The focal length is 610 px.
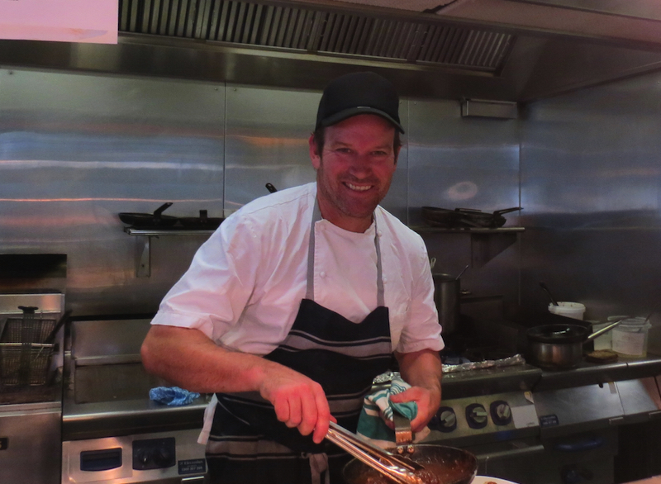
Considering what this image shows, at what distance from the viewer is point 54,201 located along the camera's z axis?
3026 millimetres

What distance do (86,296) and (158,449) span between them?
1087mm

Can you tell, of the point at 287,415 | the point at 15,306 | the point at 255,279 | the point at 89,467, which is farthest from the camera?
the point at 15,306

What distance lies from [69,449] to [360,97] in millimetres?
1655

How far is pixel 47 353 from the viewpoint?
8.06 feet

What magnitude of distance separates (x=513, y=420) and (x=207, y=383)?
174 cm

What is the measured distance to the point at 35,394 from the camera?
7.66 feet

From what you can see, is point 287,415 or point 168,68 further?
point 168,68

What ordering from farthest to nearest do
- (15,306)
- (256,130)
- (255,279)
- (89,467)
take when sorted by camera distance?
(256,130)
(15,306)
(89,467)
(255,279)

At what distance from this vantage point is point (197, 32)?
2.99m

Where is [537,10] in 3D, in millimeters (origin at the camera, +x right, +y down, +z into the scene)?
(567, -635, 1629)

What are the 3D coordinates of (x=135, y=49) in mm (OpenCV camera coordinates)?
(-940, -930, 2936)

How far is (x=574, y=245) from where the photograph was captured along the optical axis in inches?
139

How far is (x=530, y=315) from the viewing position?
3.88 meters

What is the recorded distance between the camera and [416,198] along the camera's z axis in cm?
370

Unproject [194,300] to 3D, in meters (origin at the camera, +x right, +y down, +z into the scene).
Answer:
(-0.35, 0.15, 1.57)

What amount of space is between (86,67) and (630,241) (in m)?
2.90

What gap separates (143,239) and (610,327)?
94.0 inches

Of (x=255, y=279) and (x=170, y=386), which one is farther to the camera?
(x=170, y=386)

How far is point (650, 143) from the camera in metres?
3.01

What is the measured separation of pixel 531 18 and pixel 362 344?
1.05 m

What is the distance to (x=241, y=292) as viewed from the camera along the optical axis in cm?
166
